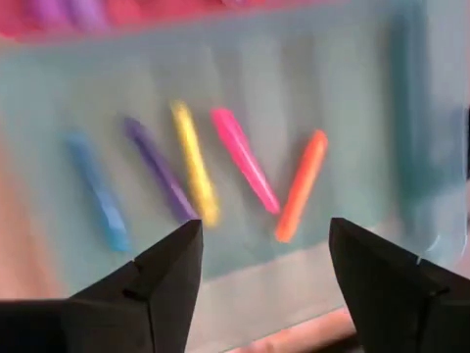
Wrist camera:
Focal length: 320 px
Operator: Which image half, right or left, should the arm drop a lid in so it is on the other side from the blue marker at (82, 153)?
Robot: right
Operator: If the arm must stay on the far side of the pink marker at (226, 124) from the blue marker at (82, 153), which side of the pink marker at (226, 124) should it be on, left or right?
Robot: right
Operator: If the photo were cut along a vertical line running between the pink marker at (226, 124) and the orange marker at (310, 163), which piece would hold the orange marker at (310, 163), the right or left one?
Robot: right
